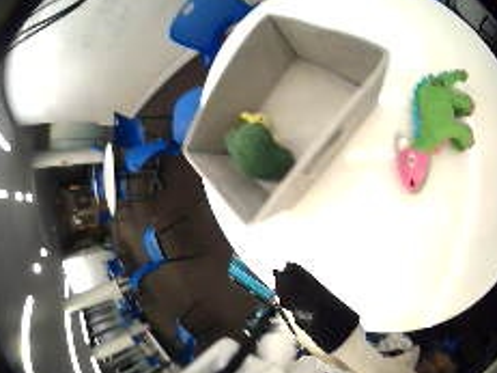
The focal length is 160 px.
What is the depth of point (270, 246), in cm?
43.2
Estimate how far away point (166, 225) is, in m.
2.422
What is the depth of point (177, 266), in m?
2.401
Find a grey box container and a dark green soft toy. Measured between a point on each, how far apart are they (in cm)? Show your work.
Grey box container: at (310, 76), depth ≈ 30.8 cm
Dark green soft toy: at (257, 154), depth ≈ 29.0 cm
Gap across the image ≈ 24.0 cm
Depth gap = 30.8 - 29.0 = 1.8 cm
Straight-line distance = √(gap across the image² + depth gap²) = √(24.0² + 1.8²) = 24.1 cm
